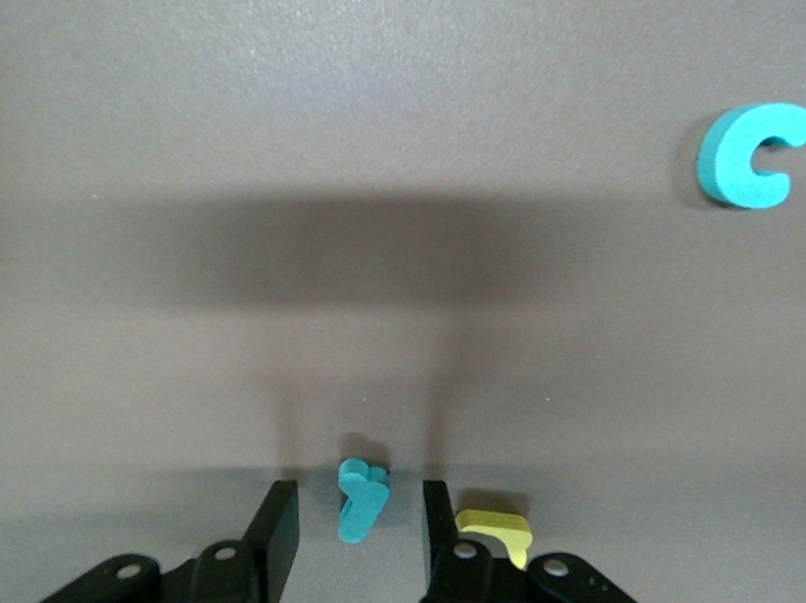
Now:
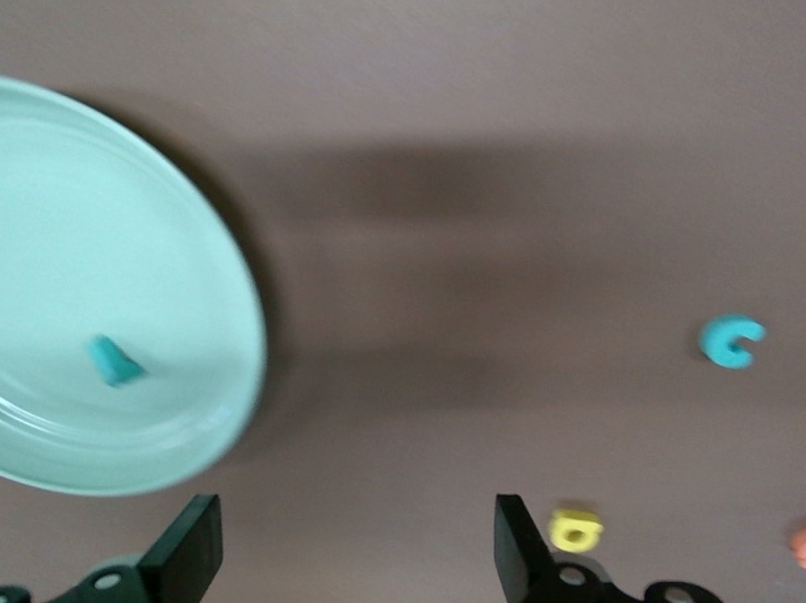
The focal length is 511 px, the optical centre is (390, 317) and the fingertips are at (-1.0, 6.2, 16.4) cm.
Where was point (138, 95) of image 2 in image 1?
out of view
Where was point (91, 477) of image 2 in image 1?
out of view
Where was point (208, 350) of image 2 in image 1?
out of view
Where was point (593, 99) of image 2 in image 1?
out of view
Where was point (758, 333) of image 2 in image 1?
[798, 125]
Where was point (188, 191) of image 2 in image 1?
out of view
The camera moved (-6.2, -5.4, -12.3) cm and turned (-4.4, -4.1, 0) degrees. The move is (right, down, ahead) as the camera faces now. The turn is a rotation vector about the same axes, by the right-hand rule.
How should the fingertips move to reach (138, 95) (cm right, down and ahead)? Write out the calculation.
Match in image 1: out of view, so can't triangulate
Estimated depth: about 20.5 cm
Right of the camera = (x - centre x) * depth / focal length = (138 - 390) * 20.5 / 511 = -10.1 cm
Down from the camera = (y - centre y) * depth / focal length = (95 - 317) * 20.5 / 511 = -8.9 cm
From the fingertips = (right, down, depth) - fingertips = (-10.1, -8.9, 20.5) - (-1.0, 6.2, 16.4) = (-9.1, -15.1, 4.1) cm
Between the fingers? no
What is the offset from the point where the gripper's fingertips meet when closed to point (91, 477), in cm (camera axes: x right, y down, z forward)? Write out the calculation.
Match in image 1: out of view, so can't triangulate
Estimated depth: about 26.4 cm
Right of the camera: about -15.6 cm
Down from the camera: about 8.4 cm
From the fingertips = (right, down, depth) - fingertips = (-15.6, 8.4, 26.4) - (-1.0, 6.2, 16.4) = (-14.6, 2.2, 10.0) cm
Between the fingers? no
